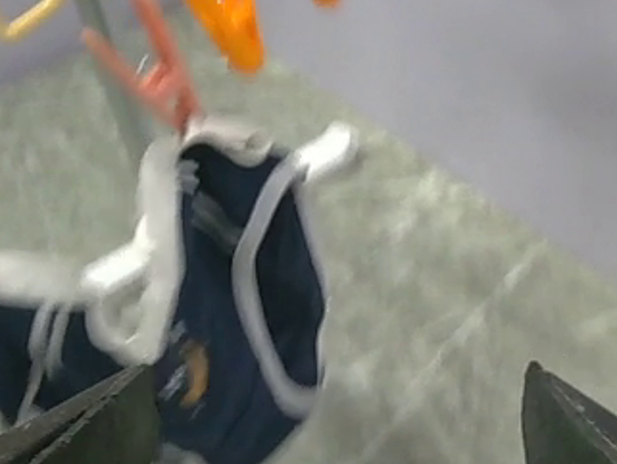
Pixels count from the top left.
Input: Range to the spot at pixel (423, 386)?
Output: Approximately 20.2 inches.
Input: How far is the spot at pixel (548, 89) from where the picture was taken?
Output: Approximately 21.1 inches.
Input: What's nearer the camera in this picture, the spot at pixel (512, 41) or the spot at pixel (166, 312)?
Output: The spot at pixel (166, 312).
